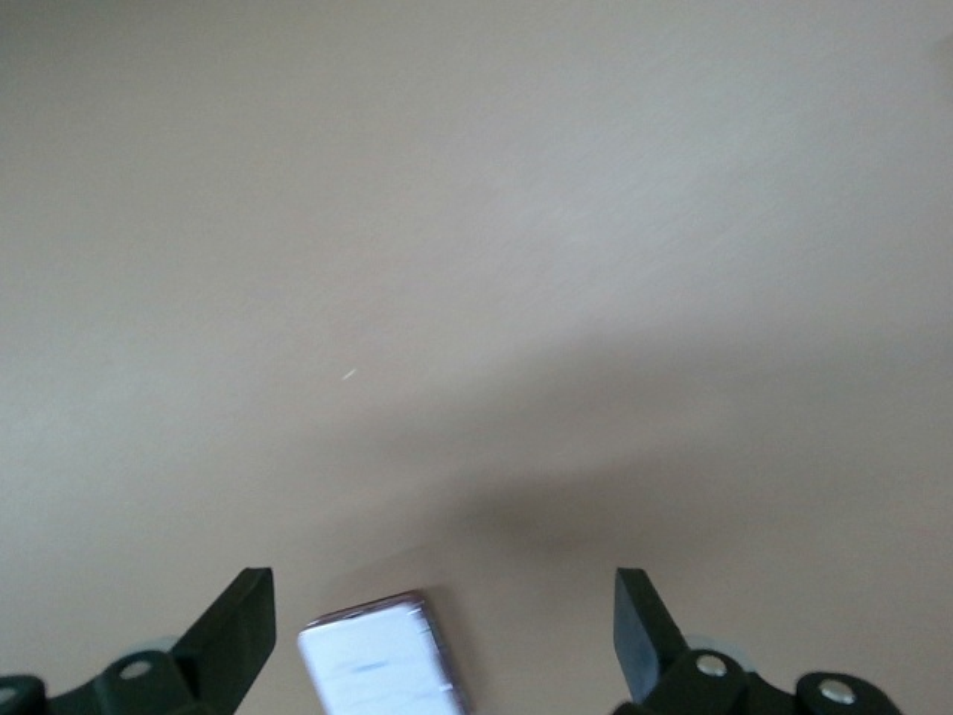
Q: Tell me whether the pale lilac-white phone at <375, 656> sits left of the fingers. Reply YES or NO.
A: YES
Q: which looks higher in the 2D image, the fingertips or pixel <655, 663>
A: The fingertips are higher in the 2D image.
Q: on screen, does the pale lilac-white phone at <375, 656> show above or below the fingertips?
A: The pale lilac-white phone at <375, 656> appears below the fingertips in the 2D image.
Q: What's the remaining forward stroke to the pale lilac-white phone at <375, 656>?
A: The pale lilac-white phone at <375, 656> is 137 mm ahead.
